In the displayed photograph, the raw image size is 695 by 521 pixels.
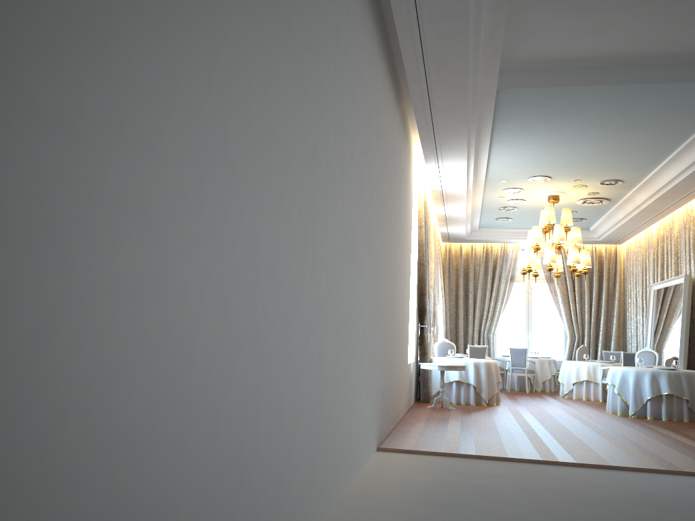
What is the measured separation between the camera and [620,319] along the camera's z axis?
16778 mm

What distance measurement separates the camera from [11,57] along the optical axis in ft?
3.92

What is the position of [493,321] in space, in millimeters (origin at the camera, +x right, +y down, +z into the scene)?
(4153, 1725, 17090)

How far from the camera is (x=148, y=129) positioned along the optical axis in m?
1.72

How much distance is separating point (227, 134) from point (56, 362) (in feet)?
3.88

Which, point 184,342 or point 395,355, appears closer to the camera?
point 184,342

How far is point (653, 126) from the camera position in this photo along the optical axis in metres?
8.56

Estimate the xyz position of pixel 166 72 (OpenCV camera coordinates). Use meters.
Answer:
(-0.54, -0.56, 1.81)

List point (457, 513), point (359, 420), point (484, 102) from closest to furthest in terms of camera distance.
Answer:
point (457, 513) < point (359, 420) < point (484, 102)

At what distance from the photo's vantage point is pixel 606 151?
9.74 meters

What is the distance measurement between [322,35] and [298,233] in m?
1.34

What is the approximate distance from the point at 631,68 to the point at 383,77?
3.19 metres

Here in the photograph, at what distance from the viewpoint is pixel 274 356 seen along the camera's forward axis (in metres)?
2.90

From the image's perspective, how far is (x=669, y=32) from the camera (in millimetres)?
6489

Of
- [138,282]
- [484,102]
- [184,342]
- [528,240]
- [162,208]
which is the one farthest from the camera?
[528,240]

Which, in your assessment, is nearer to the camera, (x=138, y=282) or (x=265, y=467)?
(x=138, y=282)

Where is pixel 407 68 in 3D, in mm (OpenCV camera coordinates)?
(647, -2073, 6486)

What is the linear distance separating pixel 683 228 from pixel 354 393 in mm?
10066

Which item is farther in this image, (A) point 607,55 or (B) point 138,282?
(A) point 607,55

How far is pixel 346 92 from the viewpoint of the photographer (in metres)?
4.49

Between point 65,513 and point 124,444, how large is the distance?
26cm

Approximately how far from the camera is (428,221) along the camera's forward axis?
1212cm

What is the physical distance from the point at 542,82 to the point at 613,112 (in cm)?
137
